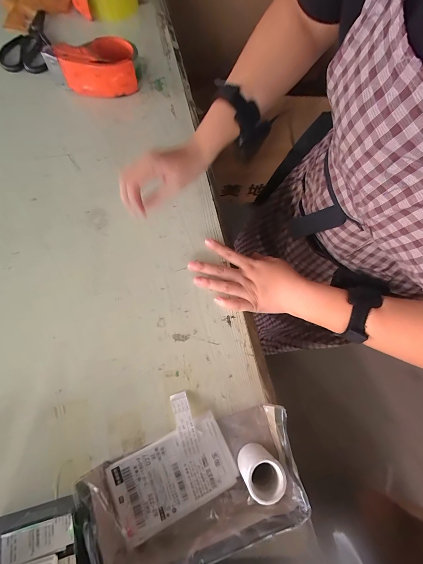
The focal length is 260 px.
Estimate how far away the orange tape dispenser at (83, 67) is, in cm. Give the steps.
Endpoints: (45, 63), (137, 51)
True size: about 17.6 cm
Size in pixels = sqrt((137 - 45)^2 + (63 - 51)^2) = 93 px
Depth = focal length * true size / size in pixels = 260 * 17.6 / 93 = 49.2 cm
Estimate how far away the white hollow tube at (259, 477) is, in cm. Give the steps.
Endpoints: (248, 443), (275, 503)
True size: about 7.3 cm
Size in pixels = sqrt((275 - 248)^2 + (503 - 443)^2) = 66 px
Depth = focal length * true size / size in pixels = 260 * 7.3 / 66 = 28.8 cm
